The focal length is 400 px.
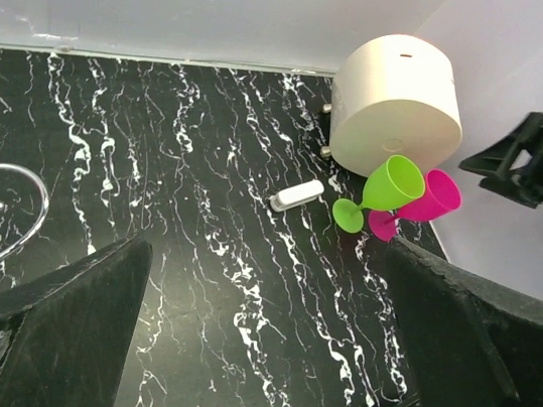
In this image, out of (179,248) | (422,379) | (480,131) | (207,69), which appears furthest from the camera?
(480,131)

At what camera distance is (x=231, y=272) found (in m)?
0.62

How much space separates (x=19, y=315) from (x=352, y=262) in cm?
70.8

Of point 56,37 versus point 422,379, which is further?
point 56,37

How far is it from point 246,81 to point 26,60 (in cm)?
39.9

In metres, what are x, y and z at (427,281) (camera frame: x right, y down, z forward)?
(0.042, 0.021, 0.107)

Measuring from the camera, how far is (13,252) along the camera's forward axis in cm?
49.3

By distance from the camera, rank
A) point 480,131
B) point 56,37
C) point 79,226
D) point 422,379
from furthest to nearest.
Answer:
1. point 480,131
2. point 56,37
3. point 79,226
4. point 422,379

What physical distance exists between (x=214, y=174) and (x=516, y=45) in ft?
2.12

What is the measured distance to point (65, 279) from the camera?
97mm

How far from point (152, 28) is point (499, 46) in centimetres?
68.9

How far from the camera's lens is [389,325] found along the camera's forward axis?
0.72 m

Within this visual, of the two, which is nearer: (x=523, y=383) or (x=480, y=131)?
(x=523, y=383)

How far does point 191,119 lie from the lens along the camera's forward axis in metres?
0.71

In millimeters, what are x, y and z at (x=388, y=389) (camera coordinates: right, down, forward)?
(195, 311, 666)

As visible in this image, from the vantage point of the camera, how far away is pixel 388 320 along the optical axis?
72.7cm

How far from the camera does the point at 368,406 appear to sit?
63.5 centimetres

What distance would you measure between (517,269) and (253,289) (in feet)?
1.85

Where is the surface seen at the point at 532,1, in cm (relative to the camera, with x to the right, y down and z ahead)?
(49.7, -38.5, 73.2)

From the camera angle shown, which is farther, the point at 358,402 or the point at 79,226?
the point at 358,402

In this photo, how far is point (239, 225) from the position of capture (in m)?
0.67

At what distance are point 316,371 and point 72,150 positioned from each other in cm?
50.3

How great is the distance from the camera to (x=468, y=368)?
0.280ft
